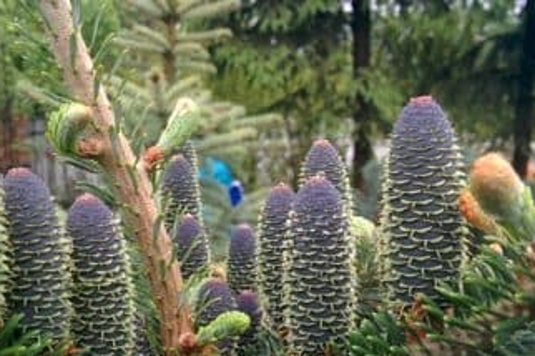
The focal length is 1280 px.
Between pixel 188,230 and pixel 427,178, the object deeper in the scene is pixel 188,230.
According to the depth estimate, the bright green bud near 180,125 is 40.5 centimetres from the camera.
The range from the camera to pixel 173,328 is 40.1 centimetres.
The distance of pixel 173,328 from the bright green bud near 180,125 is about 6.4 centimetres.
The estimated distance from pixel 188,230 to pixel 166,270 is 4.5 centimetres.
